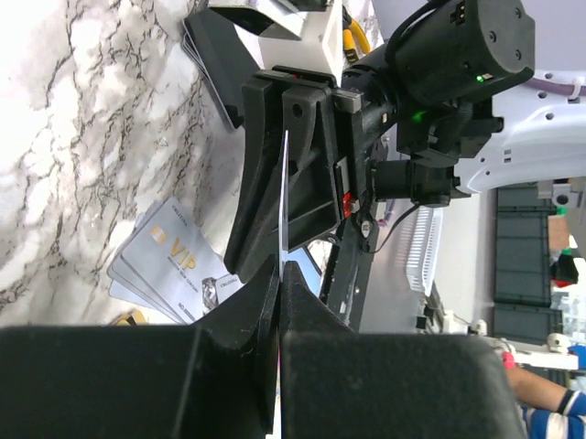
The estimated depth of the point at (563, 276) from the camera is 2135mm.
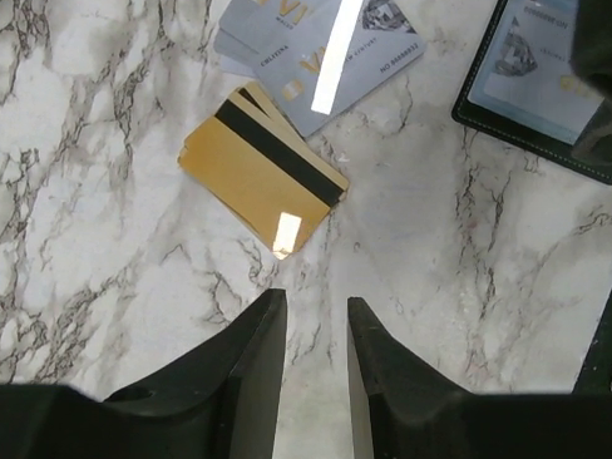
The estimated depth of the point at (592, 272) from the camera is 276mm.
